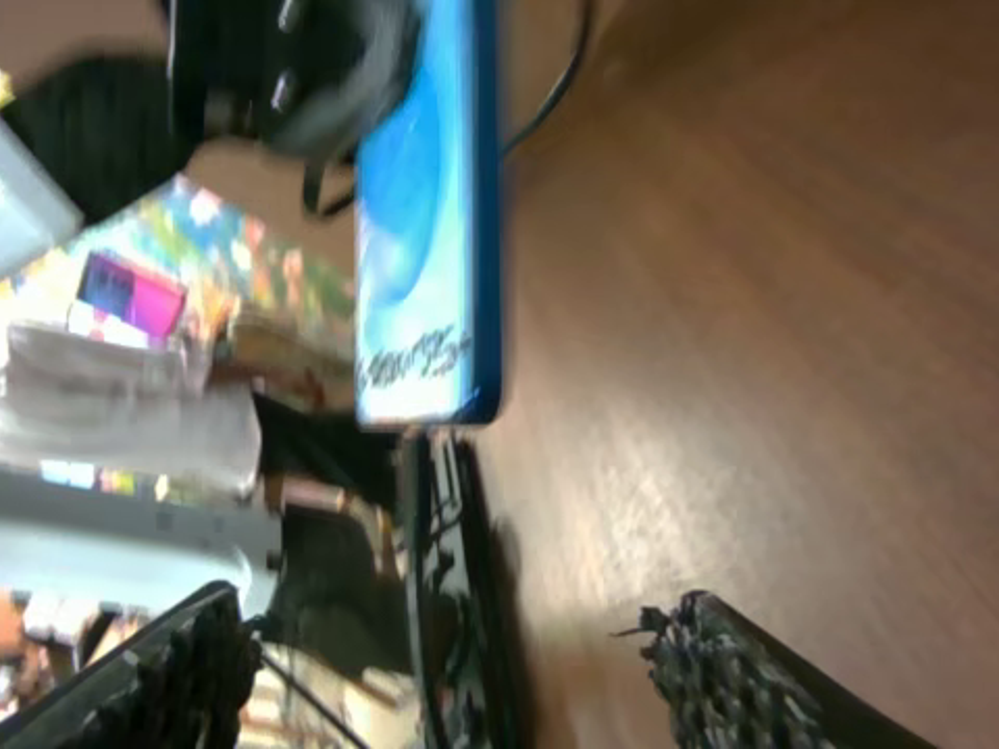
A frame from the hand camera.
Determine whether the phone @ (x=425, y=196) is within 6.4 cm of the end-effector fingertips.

No

